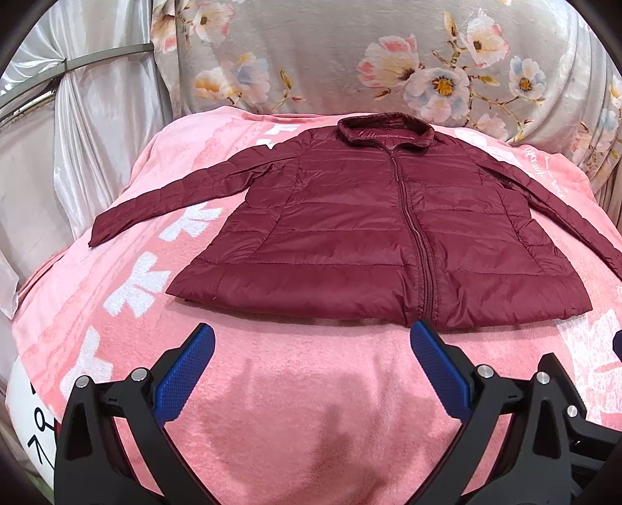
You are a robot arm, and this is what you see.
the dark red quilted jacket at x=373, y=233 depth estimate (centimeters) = 25.9
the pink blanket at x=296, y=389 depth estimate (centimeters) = 16.9
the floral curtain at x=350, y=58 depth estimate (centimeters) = 49.3
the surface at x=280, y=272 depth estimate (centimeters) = 22.6
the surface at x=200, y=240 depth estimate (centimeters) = 32.2
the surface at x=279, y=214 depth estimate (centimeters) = 32.5
